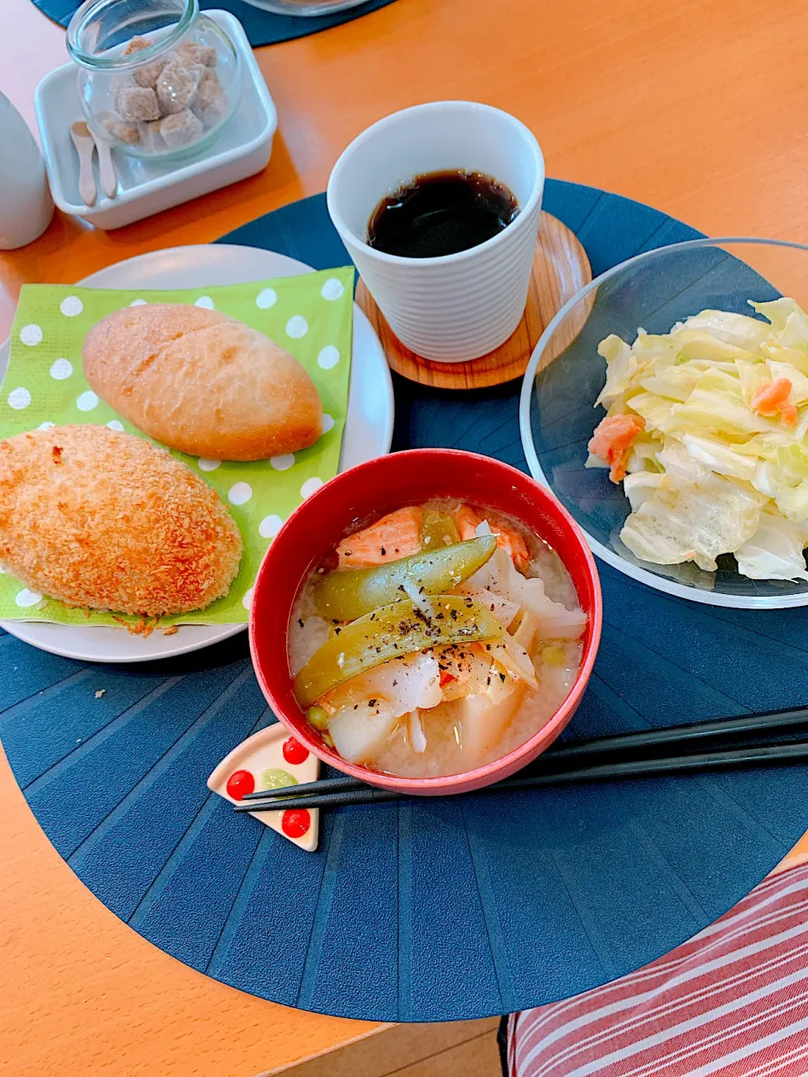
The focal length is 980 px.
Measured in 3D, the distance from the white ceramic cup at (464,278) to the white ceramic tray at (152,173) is 7.8 inches.
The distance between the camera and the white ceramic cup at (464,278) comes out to 13.2 inches.
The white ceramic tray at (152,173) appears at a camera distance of 17.8 inches.
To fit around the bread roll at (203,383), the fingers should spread 2.2 inches.
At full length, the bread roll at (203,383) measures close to 3.8 inches.
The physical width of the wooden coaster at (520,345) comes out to 3.4 inches.
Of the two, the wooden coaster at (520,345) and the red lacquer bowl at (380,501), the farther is the wooden coaster.
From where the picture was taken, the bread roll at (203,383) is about 14.8 inches away.
